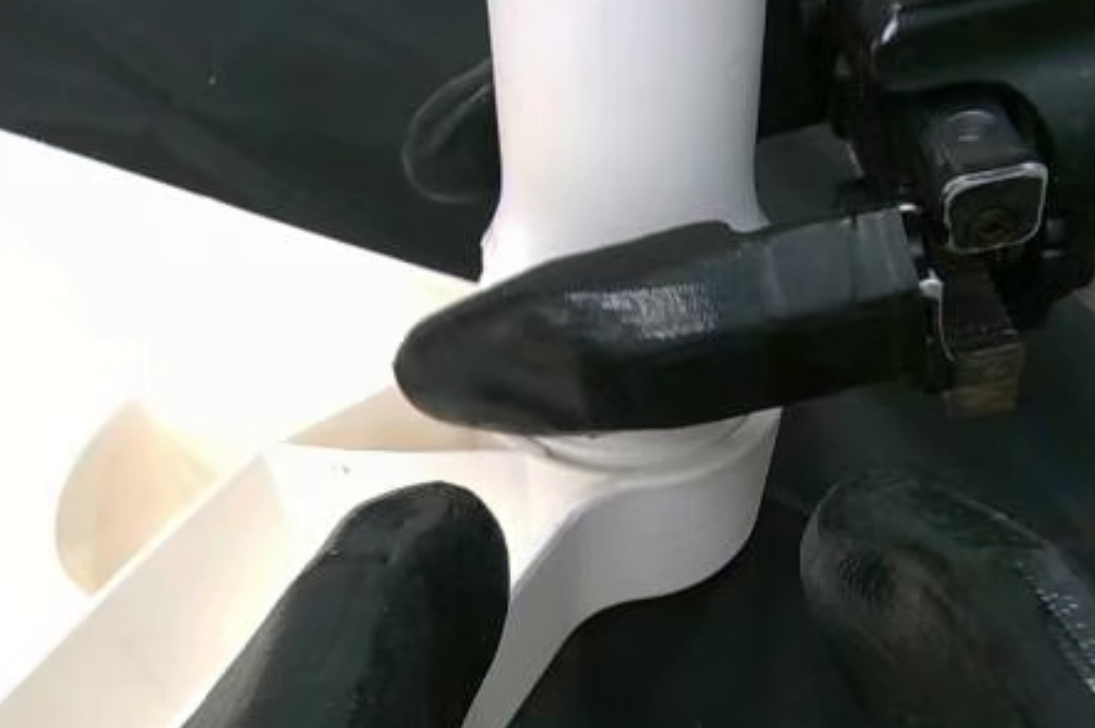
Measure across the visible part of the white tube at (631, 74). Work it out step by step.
Physical size ~ 3.4 cm
Edge pixels: (494, 74), (759, 74)
Size in pixels = 759 - 494 = 265 px
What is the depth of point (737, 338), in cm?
12.0
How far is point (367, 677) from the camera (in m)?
0.065
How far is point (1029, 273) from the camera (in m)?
0.128
